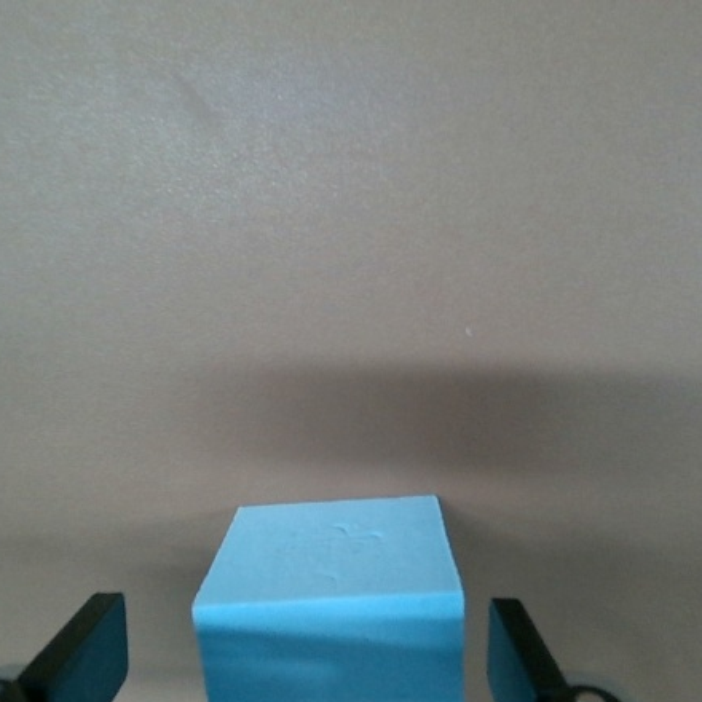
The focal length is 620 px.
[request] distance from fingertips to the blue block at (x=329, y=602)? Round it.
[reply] About 4 cm.
